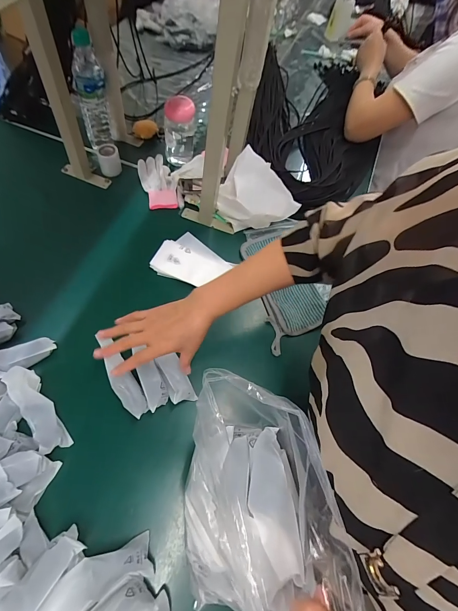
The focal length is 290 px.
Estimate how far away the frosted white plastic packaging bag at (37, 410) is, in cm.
46.1
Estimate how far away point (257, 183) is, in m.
0.575
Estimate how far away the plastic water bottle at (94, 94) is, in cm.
68.6
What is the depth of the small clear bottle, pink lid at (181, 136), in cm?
71.4
